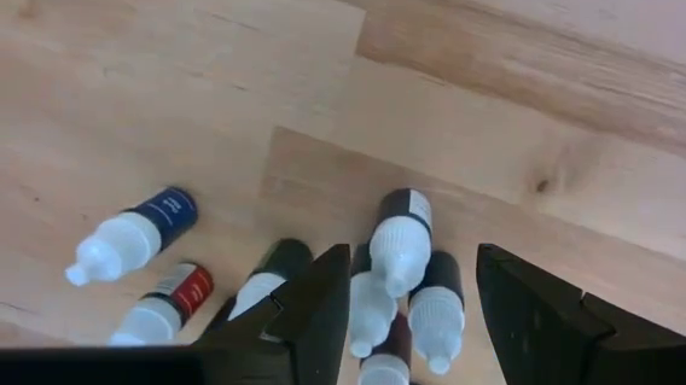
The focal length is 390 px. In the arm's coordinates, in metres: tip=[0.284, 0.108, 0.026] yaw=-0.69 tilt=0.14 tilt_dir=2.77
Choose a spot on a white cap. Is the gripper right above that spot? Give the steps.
White cap: at (436, 315)
Spot straight below the gripper: (421, 264)
Offset right in the picture ≈ 0.005 m
Offset up in the picture ≈ -0.018 m
Picture right, in the arm's axes = (cos(yaw), sin(yaw)) = (cos(-0.69), sin(-0.69)) = (0.771, -0.637)
Picture up, in the arm's axes = (-sin(yaw), cos(yaw)) = (0.637, 0.771)
Move = offset right × picture right + offset up × picture up = 0.005 × (0.771, -0.637) + (-0.018) × (0.637, 0.771) = (-0.008, -0.017) m
New position = tip + move = (0.284, 0.108) + (-0.008, -0.017) = (0.276, 0.091) m
Distance to move = √((-0.008)² + (-0.017)²) = 0.019 m
Lined up (within 0.02 m)? 0.019 < 0.02, so yes
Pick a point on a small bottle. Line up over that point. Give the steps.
Small bottle: at (133, 235)
Spot straight below the gripper: (421, 264)
Offset right in the picture ≈ -0.088 m
Offset up in the picture ≈ 0.001 m
Picture right, in the arm's axes = (cos(yaw), sin(yaw)) = (cos(-0.69), sin(-0.69)) = (0.771, -0.637)
Picture up, in the arm's axes = (-sin(yaw), cos(yaw)) = (0.637, 0.771)
Move = offset right × picture right + offset up × picture up = -0.088 × (0.771, -0.637) + 0.001 × (0.637, 0.771) = (-0.067, 0.057) m
New position = tip + move = (0.284, 0.108) + (-0.067, 0.057) = (0.217, 0.165) m
Distance to move = √((-0.067)² + 0.057²) = 0.088 m
Lined up before the move (within 0.02 m)? 0.088 ≥ 0.02, so no
